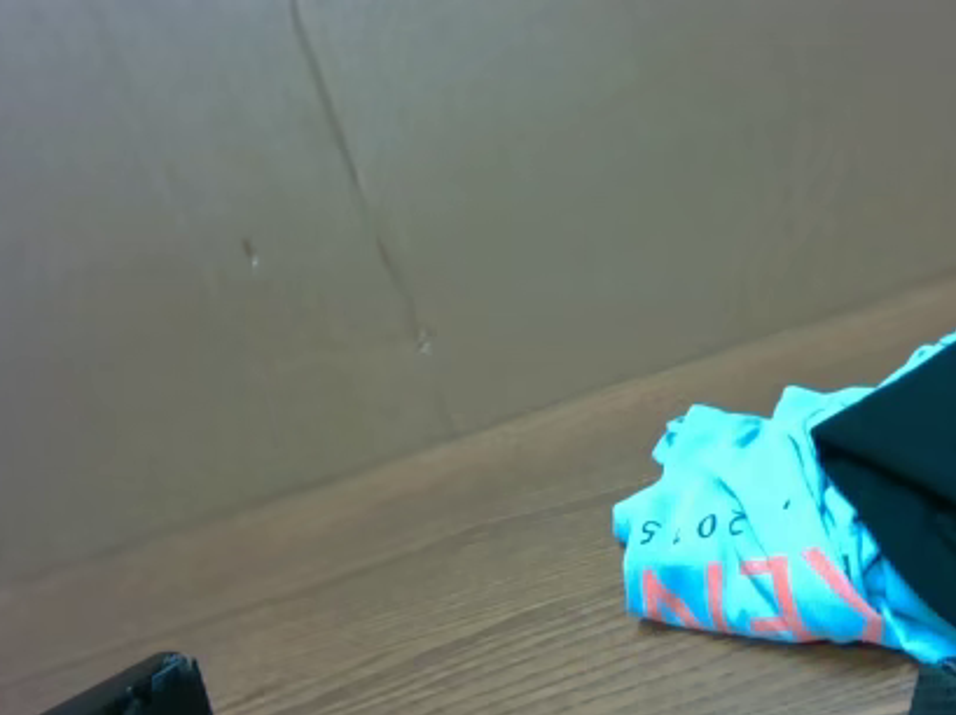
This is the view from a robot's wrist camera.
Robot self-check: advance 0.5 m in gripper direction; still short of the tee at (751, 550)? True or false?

False.

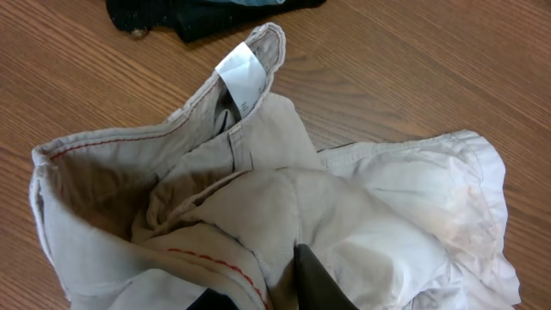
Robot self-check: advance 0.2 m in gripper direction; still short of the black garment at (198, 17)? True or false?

True.

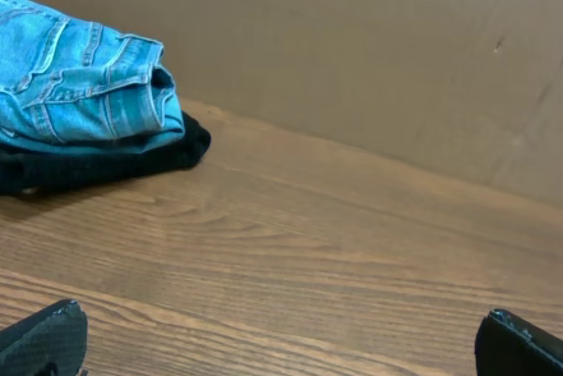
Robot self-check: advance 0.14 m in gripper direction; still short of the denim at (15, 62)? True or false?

True.

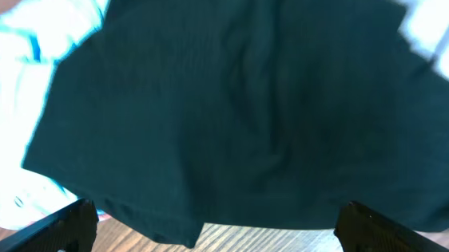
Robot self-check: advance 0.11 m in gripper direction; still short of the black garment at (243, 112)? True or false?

False.

